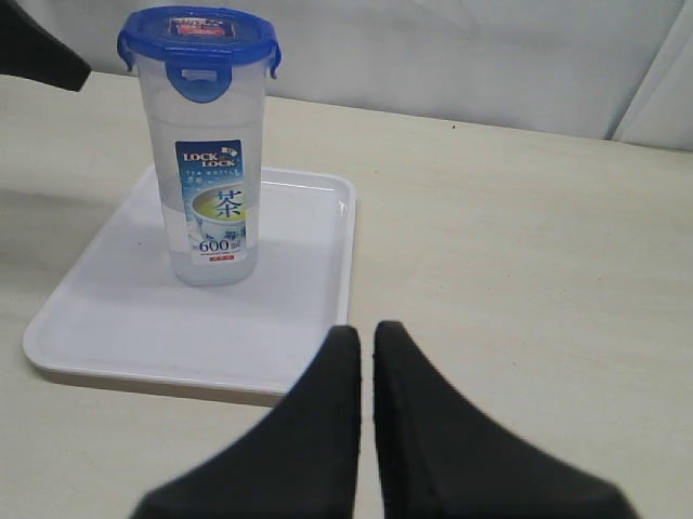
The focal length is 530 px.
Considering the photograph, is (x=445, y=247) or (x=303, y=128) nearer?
(x=445, y=247)

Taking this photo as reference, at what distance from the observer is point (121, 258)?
406 mm

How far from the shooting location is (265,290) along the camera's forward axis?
0.40 metres

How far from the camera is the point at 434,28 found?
0.64 metres

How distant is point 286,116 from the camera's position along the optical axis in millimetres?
658

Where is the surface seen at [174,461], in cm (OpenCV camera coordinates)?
(-9.0, 11.9, 28.4)

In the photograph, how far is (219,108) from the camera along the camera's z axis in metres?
0.29

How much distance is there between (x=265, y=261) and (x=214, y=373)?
4.53 inches

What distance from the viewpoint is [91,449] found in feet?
0.93

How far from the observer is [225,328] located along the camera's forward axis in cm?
36.2

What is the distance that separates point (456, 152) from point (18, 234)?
0.45 m

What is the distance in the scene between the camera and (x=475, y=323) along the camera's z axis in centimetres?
39.4

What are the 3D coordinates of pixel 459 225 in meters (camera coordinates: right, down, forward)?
(0.107, -0.011, 0.500)

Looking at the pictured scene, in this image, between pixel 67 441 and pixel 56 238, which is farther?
pixel 56 238

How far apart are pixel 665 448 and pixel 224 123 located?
0.33m

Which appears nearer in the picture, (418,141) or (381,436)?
(381,436)

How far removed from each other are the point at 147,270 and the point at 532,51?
501 millimetres

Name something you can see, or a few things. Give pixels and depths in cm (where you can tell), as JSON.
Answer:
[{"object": "clear container", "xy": [207, 120]}, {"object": "printed label", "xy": [213, 207], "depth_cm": 34.0}]
